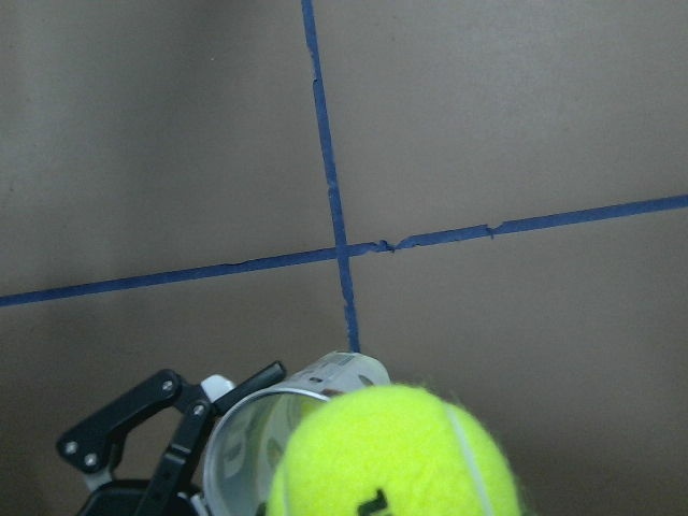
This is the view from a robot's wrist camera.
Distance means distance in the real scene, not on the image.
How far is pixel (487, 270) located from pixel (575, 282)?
6.9 centimeters.
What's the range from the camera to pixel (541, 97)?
42.3 centimeters.
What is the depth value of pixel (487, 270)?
41.3 centimeters.
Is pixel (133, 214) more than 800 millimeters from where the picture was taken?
No.
